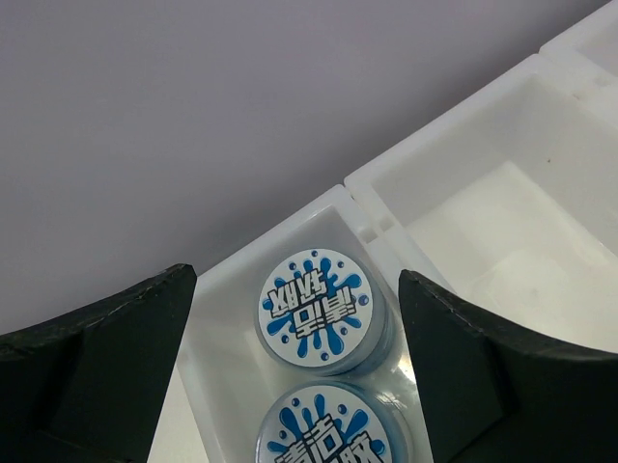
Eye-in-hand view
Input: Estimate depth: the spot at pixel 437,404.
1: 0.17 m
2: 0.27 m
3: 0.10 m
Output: 3: 0.10 m
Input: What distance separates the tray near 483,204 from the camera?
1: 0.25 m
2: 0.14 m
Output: 1: 0.25 m
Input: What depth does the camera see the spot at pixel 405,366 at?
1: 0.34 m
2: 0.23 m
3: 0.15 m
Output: 2: 0.23 m
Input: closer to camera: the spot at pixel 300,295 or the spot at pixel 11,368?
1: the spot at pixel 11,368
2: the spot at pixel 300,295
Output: 1: the spot at pixel 11,368
